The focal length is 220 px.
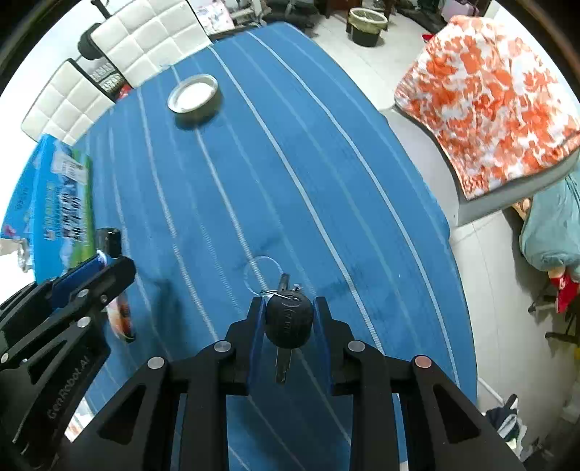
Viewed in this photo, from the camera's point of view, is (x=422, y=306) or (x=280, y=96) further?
(x=280, y=96)

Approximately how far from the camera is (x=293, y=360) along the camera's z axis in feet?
0.601

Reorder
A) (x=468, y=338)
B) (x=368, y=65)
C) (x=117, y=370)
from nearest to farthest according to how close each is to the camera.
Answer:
(x=468, y=338), (x=117, y=370), (x=368, y=65)

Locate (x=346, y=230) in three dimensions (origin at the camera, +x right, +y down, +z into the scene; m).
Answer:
(0.052, -0.013, 0.191)

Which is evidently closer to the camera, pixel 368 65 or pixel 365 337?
pixel 365 337

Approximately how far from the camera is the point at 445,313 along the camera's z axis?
17.3 centimetres

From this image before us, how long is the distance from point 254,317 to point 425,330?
172 millimetres

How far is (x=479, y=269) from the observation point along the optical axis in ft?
2.695

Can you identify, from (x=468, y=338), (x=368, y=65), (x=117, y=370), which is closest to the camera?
(x=468, y=338)

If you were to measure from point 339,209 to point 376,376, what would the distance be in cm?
15.4

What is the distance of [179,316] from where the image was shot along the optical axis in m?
0.197

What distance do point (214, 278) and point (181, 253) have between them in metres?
0.044

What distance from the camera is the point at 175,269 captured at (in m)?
0.202

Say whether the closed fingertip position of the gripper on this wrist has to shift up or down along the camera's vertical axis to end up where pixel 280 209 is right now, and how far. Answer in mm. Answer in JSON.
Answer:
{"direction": "up", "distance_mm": 69}

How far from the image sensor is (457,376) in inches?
6.36

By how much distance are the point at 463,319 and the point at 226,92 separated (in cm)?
37.3

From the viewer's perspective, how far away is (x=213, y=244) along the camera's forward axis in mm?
201

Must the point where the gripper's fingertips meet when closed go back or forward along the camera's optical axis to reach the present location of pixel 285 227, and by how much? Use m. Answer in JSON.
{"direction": "forward", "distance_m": 0.067}

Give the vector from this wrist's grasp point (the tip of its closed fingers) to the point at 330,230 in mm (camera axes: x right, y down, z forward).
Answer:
(37, -50, 63)

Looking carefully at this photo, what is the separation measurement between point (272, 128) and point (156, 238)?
0.167 metres

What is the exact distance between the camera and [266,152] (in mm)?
205

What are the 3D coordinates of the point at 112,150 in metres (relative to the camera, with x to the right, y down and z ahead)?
(-0.256, -0.140, 0.230)

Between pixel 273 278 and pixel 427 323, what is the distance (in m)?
0.155

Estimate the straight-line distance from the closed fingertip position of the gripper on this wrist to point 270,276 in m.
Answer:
0.067

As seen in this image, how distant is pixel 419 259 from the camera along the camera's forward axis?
0.182 m

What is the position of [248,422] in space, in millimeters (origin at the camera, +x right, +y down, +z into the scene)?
(-40, 185, 178)

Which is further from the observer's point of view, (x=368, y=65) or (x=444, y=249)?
(x=368, y=65)
